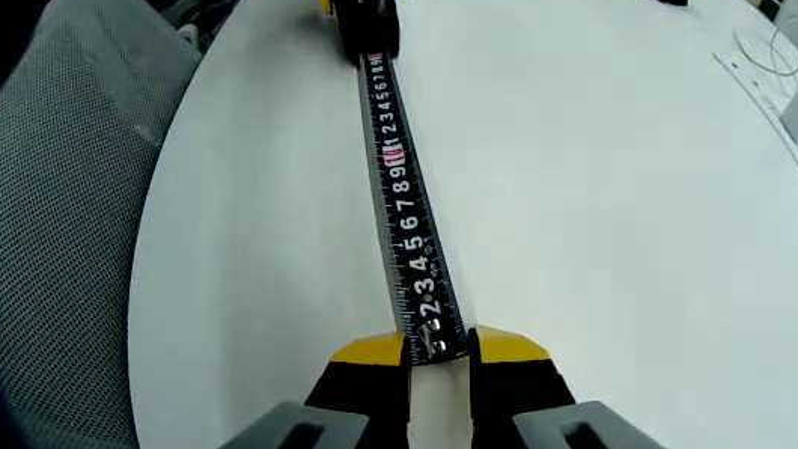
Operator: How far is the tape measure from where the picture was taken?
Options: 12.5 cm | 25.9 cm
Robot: 12.5 cm
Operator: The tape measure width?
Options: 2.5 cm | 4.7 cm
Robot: 2.5 cm
